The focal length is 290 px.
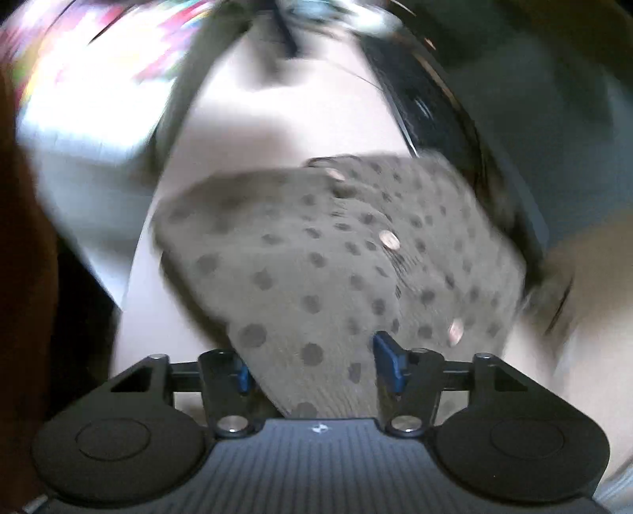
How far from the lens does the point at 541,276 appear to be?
0.397m

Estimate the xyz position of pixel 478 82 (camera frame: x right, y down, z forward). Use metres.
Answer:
(0.254, -0.308, 0.363)

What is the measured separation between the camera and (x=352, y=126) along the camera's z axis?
1.126 ft

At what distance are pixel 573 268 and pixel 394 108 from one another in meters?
0.409

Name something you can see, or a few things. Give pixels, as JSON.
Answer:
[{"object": "garment", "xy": [336, 269]}]

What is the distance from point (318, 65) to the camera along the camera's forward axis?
1.283 feet

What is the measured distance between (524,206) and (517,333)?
0.551ft

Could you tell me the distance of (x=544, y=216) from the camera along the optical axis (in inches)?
10.70

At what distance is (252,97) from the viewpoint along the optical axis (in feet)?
0.916

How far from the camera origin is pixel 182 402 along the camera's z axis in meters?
0.132

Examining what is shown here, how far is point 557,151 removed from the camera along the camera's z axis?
0.257 meters

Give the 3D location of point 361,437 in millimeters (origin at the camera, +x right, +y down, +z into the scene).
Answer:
(8, 33, 52)

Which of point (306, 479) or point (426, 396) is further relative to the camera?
point (426, 396)

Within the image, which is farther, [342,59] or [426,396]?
[342,59]

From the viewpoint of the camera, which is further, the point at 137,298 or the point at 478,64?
the point at 478,64

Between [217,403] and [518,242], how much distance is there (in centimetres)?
52.2

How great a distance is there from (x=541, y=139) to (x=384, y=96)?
0.273 metres

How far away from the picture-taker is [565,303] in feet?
1.176
